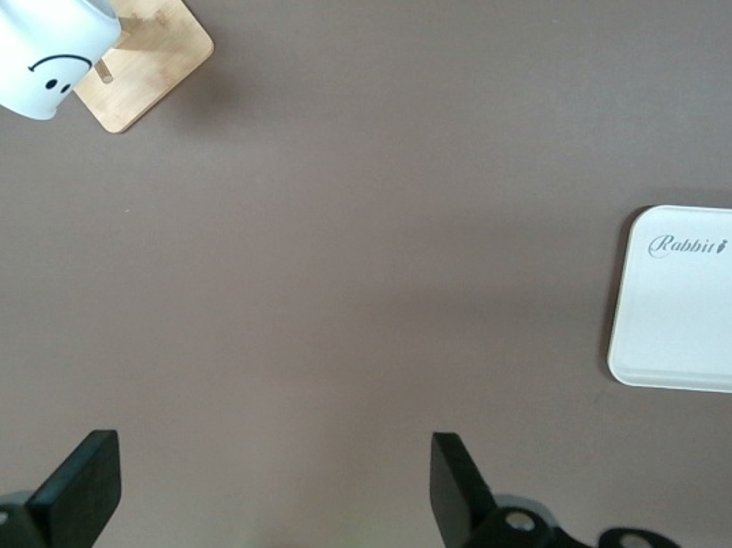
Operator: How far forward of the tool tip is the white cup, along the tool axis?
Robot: approximately 18.6 cm
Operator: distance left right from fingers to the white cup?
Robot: 15.2 cm to the left
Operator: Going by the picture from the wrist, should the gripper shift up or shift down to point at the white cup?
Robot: up
